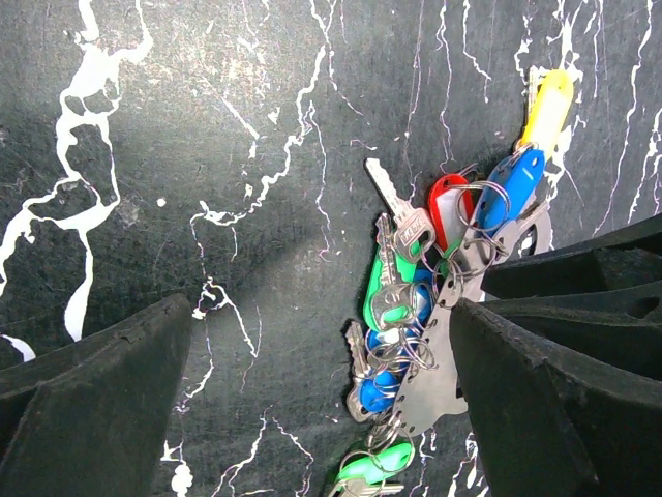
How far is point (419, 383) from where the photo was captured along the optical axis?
22.4cm

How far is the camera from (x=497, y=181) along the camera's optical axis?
8.27 inches

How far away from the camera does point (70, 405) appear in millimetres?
78

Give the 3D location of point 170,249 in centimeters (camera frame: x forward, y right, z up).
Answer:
(16.1, -5.8, 0.0)

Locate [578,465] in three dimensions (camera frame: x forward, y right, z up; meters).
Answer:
(0.074, 0.041, -0.036)

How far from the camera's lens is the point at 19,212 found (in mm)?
137

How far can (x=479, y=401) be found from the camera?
0.12 metres

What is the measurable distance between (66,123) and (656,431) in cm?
16.0

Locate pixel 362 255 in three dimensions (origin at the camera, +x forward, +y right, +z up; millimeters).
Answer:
(200, 14, -3)

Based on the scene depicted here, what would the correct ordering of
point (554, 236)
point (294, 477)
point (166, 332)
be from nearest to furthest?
point (166, 332) < point (294, 477) < point (554, 236)

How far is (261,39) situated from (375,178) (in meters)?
0.07

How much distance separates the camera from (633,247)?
0.545 ft

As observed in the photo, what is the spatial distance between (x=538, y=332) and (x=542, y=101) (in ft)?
0.41

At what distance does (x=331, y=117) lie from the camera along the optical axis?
17.8cm

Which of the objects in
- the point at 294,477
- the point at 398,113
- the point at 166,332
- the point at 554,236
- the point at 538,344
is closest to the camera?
the point at 538,344

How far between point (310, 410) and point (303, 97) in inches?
5.44

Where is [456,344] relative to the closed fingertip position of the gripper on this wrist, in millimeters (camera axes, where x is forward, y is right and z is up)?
(-8, 44, -11)

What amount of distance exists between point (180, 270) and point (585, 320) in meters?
0.14

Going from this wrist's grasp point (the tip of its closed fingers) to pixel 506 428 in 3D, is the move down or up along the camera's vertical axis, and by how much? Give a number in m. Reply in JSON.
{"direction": "down", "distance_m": 0.022}

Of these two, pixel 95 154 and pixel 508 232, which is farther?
pixel 508 232

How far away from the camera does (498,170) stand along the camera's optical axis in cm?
21.5

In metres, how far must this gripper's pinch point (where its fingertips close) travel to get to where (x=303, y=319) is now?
0.05

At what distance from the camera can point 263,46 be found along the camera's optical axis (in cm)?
15.9

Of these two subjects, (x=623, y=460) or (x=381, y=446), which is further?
(x=381, y=446)

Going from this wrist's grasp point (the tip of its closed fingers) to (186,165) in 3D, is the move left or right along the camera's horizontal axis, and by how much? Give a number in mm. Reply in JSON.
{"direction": "left", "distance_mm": 47}

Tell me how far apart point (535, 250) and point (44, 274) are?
9.29 inches

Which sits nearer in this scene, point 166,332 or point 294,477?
point 166,332
